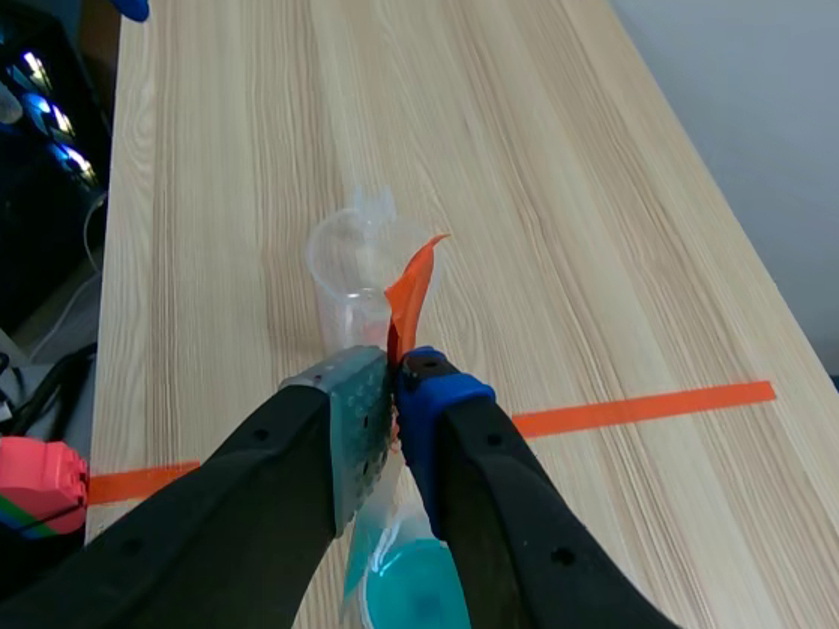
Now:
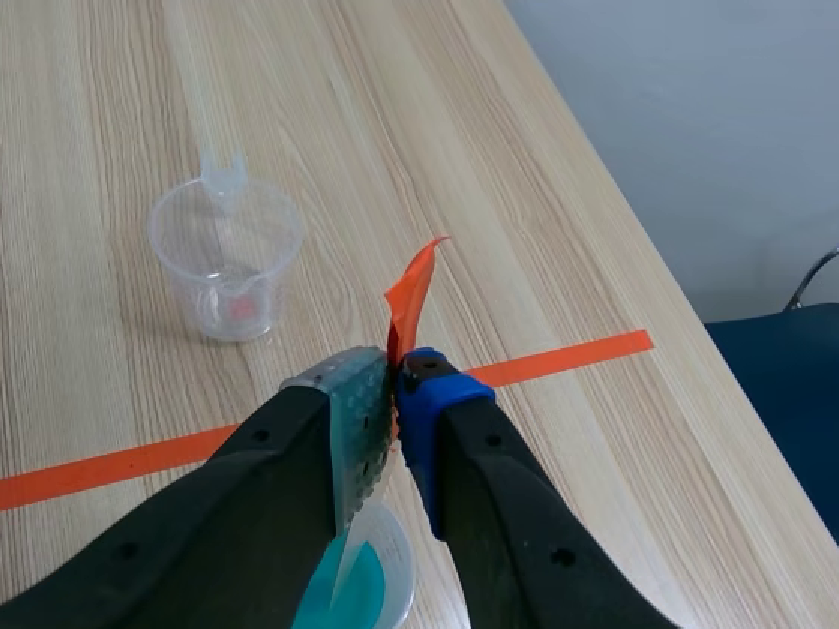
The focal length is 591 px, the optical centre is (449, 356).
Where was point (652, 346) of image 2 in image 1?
[774, 396]
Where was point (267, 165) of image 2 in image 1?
[404, 198]
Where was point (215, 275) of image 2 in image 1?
[354, 295]
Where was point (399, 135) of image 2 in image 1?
[528, 174]
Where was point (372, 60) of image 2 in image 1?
[505, 102]
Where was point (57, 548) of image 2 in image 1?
hidden
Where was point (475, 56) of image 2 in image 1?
[603, 99]
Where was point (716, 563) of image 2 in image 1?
out of view
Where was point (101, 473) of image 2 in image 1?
hidden
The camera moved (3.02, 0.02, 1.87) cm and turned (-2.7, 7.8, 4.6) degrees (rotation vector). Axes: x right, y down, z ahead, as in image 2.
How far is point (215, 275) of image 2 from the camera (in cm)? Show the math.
Match in image 1: (354, 295)
Lens distortion: small
Without the rotation = (354, 295) rotated by (2.7, -7.8, -4.6) degrees = (262, 276)
Disparity in x = 262 - 215 = 47 px
Pixels from centre = 262 - 449 = -187 px
Depth = (focal length * move right - pixels from centre * move ahead) / disparity = (591 * 3.02 - (-187) * 1.87) / 47 = (1784.82 - (-349.69)) / 47 = 2134.51 / 47 = 45.4 cm
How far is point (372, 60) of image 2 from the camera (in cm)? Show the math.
Match in image 1: (505, 102)
Lens distortion: small
Without the rotation = (505, 102) rotated by (2.7, -7.8, -4.6) degrees = (403, 68)
Disparity in x = 403 - 372 = 31 px
Pixels from centre = 403 - 449 = -46 px
Depth = (focal length * move right - pixels from centre * move ahead) / disparity = (591 * 3.02 - (-46) * 1.87) / 31 = (1784.82 - (-86.02)) / 31 = 1870.84 / 31 = 60.3 cm
